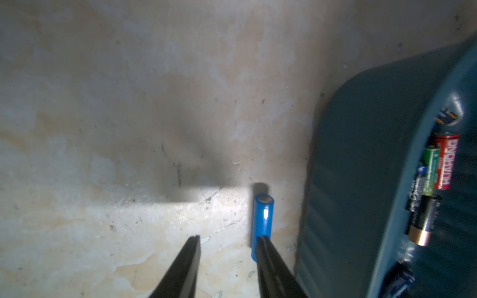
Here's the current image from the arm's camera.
the blue battery at column 263, row 216 side-to-side offset from the gripper axis:
right 0.8 in
the blue battery at column 263, row 216 offset from the jaw tips along pointing direction:
0.9 in
